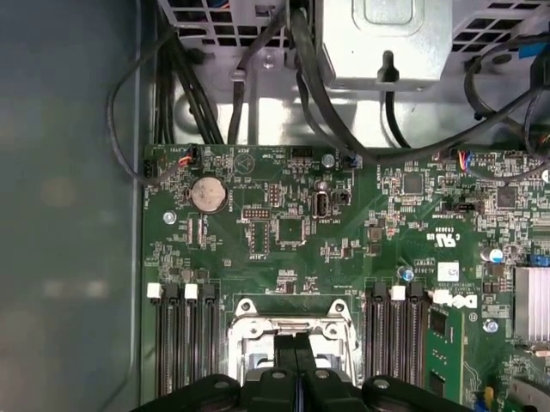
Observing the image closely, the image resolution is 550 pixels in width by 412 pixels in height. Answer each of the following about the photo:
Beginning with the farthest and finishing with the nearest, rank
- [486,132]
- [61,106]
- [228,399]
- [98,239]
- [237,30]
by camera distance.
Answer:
[486,132] → [237,30] → [98,239] → [61,106] → [228,399]

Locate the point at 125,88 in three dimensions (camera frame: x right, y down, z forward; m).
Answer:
(-0.079, -0.064, 0.180)

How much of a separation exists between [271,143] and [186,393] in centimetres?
15.7

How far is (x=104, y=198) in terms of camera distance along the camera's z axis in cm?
16.2

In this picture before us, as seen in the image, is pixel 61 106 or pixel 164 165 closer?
pixel 61 106

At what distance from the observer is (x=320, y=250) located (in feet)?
0.672

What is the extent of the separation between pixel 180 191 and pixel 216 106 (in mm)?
62

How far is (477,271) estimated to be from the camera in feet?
0.676

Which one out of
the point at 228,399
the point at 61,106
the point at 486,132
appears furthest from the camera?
the point at 486,132

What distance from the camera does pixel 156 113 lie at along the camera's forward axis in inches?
8.57

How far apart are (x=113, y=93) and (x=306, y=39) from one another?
9.5 cm

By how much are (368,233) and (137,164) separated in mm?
142

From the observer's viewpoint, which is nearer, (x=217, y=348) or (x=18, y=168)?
(x=18, y=168)

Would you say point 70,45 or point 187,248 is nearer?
point 70,45

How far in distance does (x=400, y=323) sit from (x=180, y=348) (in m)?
0.131

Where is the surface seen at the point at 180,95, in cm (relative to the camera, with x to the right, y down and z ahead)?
(-6.0, -7.4, 22.0)

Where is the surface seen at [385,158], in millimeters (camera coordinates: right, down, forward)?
(64, -29, 194)

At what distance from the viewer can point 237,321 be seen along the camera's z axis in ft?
0.655

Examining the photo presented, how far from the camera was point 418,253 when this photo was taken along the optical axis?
20.6 cm

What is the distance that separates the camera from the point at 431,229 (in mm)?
206

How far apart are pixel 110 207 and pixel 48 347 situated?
0.070 m

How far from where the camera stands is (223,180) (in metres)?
0.205

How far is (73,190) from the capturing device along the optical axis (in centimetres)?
13.5
